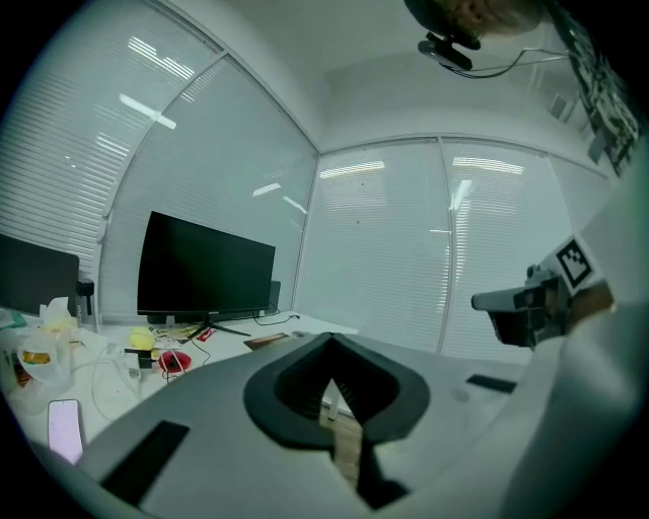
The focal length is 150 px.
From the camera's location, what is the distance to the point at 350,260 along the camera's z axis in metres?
1.158

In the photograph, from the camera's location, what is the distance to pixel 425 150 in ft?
3.289

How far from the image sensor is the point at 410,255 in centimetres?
97.1

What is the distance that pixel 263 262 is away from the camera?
0.800 meters

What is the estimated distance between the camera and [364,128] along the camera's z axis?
1316mm

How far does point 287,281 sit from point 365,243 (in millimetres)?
698

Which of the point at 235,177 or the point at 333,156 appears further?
the point at 333,156

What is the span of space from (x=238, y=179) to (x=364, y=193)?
936 mm

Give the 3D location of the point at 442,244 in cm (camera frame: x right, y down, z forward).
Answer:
(77.6, -9.6, 88.1)

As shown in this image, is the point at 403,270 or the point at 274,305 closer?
the point at 403,270

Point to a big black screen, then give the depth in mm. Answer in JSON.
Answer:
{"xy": [205, 269], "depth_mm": 537}

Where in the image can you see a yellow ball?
(141, 340)

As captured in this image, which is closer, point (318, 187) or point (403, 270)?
point (403, 270)

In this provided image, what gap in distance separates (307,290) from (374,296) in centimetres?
55.8

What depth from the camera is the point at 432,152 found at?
0.974m

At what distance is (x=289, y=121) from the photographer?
105.0cm

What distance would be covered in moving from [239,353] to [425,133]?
1991 millimetres

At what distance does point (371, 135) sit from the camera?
1.265 metres

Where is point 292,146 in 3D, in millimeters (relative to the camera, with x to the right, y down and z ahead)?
(-295, -975, 1131)
